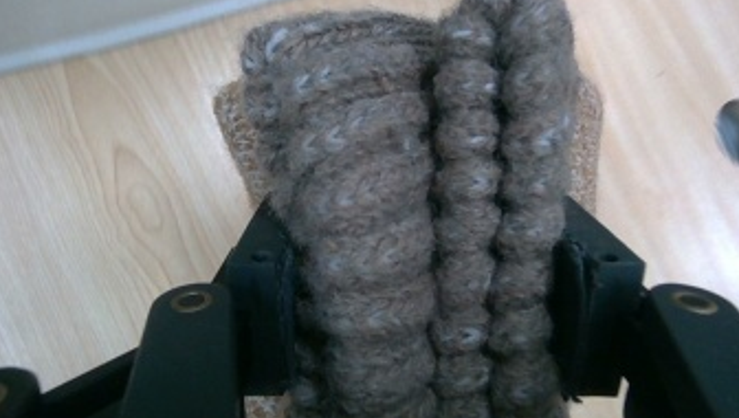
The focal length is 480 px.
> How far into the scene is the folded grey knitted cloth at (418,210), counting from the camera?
Roughly 0.082 m
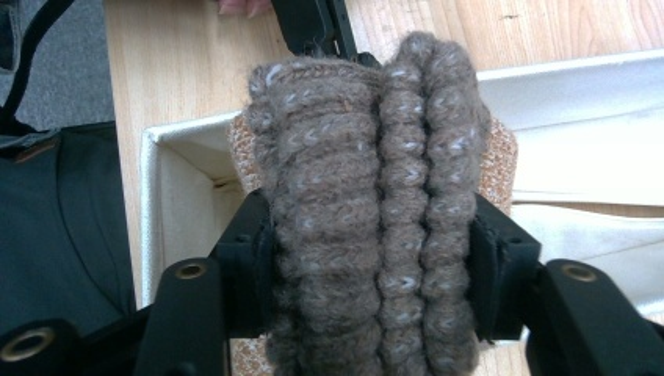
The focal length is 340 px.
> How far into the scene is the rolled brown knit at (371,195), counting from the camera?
Roughly 0.082 m
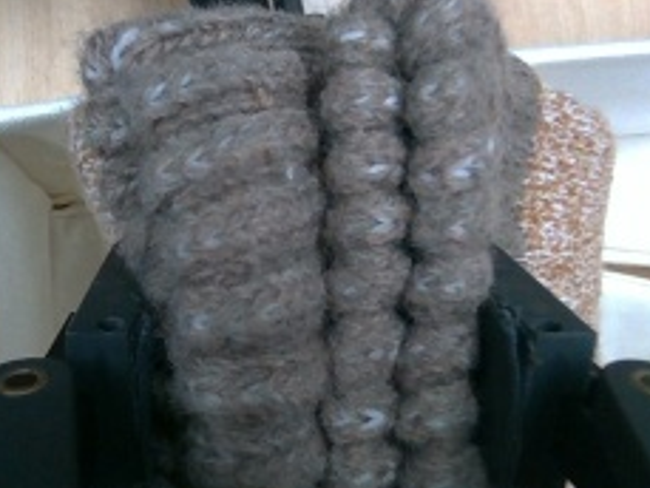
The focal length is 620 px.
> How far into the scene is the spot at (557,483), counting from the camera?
Roughly 0.081 m
